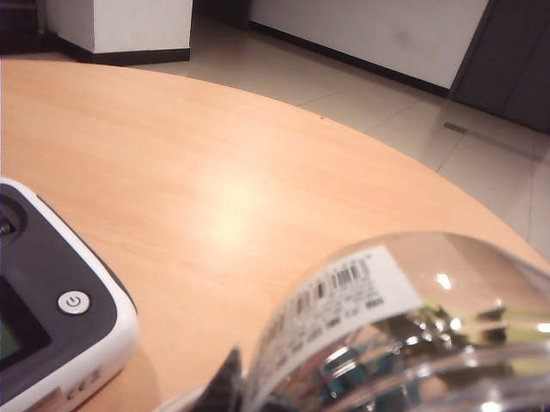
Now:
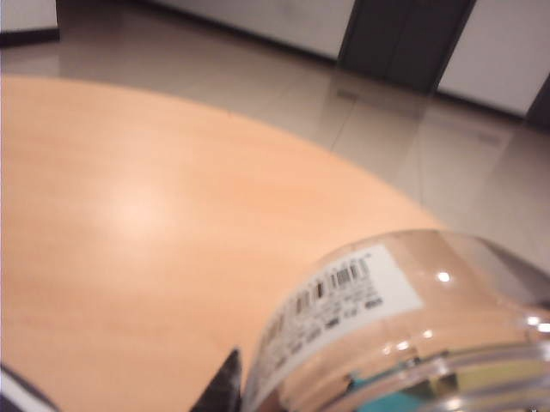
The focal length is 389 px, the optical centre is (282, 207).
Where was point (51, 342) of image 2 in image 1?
[140, 264]
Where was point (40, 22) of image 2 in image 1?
[175, 45]
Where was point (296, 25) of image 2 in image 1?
[409, 55]
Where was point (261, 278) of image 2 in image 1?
[327, 254]
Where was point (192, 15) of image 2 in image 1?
[308, 43]
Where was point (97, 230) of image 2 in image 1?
[191, 191]
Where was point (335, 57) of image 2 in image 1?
[447, 88]
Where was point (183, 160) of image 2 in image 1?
[274, 149]
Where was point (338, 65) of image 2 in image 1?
[449, 98]
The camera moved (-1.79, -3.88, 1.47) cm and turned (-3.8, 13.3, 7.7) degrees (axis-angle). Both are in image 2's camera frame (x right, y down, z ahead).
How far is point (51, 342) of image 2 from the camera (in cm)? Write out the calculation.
Match in image 1: (140, 264)
Lens distortion: small
Corrected for the turn = (140, 264) rotated by (3.8, -13.3, -7.7) degrees = (37, 270)
Parallax in y = 270 - 342 = -72 px
Pixels from centre = 270 - 207 = 63 px
Depth = (focal length * move down - pixels from centre * move ahead) / parallax = (389 * (-3.88) - 63 * 1.47) / (-72) = (-1509.32 - 92.61) / (-72) = -1601.93 / (-72) = 22.2 cm
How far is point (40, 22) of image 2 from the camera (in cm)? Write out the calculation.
Match in image 1: (175, 45)
Lens distortion: small
Corrected for the turn = (175, 45) rotated by (3.8, -13.3, -7.7) degrees = (37, 19)
Parallax in x = 37 - 40 = -3 px, too small to triangulate
Estimated depth ≈ 273.8 cm
